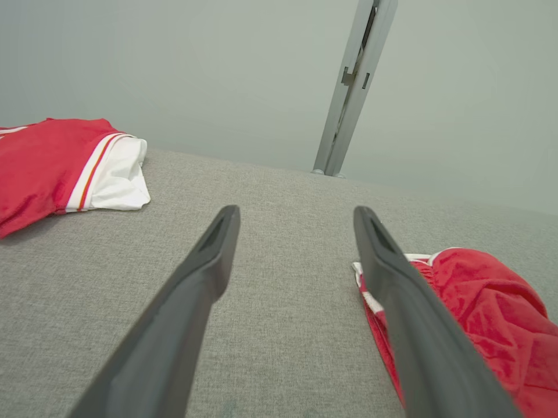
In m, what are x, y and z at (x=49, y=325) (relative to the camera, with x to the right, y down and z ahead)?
(-0.147, 0.075, 0.181)

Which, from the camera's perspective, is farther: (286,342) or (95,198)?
(95,198)

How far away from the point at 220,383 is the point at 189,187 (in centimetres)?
22.0

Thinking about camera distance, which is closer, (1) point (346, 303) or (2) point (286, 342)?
(2) point (286, 342)

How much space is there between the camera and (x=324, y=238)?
29.9 cm

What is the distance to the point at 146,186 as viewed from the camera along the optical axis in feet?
1.061

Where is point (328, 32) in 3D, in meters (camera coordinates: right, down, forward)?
(0.106, -0.376, 0.579)

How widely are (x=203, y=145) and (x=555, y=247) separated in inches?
27.86

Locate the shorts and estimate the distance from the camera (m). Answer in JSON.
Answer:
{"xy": [485, 325], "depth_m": 0.185}

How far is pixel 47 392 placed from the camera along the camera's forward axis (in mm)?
154

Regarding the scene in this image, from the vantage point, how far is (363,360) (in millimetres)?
199

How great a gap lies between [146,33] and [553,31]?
0.908 meters

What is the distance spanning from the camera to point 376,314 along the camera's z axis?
8.51 inches

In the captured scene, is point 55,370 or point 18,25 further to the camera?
point 18,25

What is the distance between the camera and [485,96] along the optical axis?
66.4cm

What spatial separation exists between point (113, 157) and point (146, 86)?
15.25 inches

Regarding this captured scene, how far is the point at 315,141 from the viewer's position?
714 mm

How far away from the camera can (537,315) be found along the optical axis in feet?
0.664
